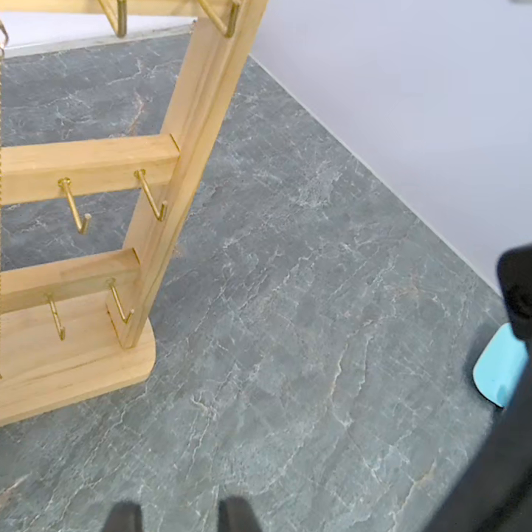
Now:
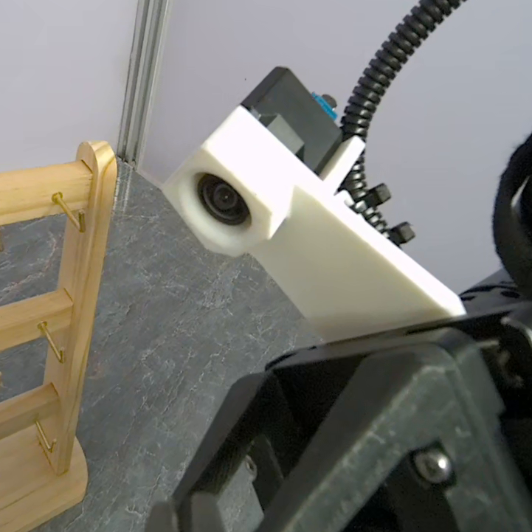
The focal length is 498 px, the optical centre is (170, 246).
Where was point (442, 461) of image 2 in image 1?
moved
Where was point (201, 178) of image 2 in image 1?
moved
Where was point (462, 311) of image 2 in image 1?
moved
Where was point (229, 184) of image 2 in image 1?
moved
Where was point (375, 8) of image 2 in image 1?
out of view
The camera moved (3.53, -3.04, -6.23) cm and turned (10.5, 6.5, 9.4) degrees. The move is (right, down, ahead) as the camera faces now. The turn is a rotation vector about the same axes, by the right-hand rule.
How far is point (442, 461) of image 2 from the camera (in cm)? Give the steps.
In image 1: it moved, so can't triangulate
Depth ≈ 9.5 cm
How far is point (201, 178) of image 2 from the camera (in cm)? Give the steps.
In image 1: it moved, so can't triangulate
Depth ≈ 12.6 cm
